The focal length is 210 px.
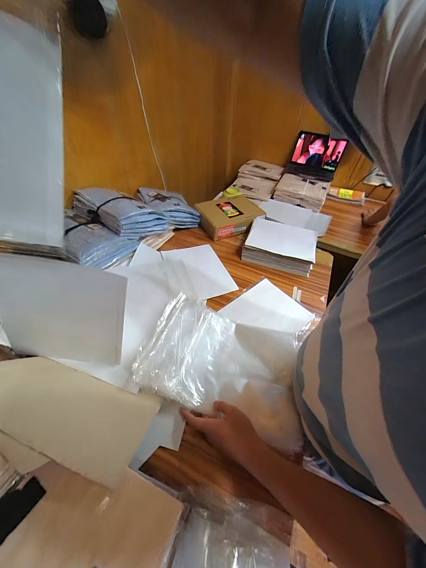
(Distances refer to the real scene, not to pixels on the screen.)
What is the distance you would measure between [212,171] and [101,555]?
1.792 m

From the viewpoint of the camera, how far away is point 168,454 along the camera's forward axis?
1.379ft

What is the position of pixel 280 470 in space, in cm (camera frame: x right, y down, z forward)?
(11.2, 30.9, 35.0)

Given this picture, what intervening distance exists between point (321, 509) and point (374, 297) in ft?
1.080

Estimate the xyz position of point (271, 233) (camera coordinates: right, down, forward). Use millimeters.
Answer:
(233, -203, 845)

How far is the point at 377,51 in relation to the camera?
0.540ft

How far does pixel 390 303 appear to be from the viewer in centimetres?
21.1

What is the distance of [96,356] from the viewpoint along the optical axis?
46.1 centimetres

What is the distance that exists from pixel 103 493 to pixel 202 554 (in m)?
0.158

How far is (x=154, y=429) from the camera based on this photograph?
1.433 ft

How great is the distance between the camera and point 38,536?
24.2cm

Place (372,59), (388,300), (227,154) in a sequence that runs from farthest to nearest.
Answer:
(227,154)
(388,300)
(372,59)

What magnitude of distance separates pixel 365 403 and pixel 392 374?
52 mm

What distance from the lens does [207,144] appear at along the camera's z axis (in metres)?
1.314

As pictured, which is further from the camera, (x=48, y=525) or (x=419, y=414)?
(x=48, y=525)

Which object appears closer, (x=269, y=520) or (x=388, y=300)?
(x=388, y=300)

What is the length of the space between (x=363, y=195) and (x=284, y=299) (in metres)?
1.021

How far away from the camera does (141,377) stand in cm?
46.1

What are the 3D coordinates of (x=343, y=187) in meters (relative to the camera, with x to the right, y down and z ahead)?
(0.769, -0.571, 1.243)

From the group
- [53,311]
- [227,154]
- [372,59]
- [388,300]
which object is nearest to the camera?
[372,59]

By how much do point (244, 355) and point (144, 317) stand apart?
292 mm

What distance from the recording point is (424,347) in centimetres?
17.7

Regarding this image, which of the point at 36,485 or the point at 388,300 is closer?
the point at 388,300
